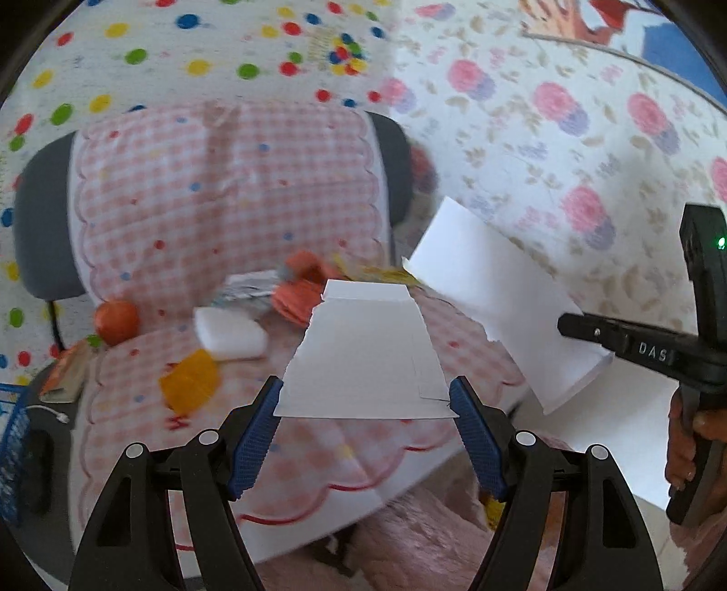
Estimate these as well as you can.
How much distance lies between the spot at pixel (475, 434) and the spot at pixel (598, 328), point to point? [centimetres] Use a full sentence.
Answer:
Taking depth into account, the spot at pixel (475, 434) and the spot at pixel (598, 328) are 15.2 centimetres apart.
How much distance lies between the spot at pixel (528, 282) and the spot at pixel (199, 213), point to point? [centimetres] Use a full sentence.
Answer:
Taking depth into account, the spot at pixel (528, 282) and the spot at pixel (199, 213) are 41.6 centimetres apart.
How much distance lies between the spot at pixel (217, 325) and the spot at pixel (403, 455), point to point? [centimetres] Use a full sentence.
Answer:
Taking depth into account, the spot at pixel (217, 325) and the spot at pixel (403, 455) are 23.7 centimetres apart.
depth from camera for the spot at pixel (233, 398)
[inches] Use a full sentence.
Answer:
The camera sees the spot at pixel (233, 398) at a depth of 9.2 inches.
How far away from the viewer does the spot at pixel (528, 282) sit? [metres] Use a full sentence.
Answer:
In this image, the depth of the spot at pixel (528, 282) is roughly 0.201 metres.
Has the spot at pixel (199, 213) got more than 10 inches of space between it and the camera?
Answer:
Yes
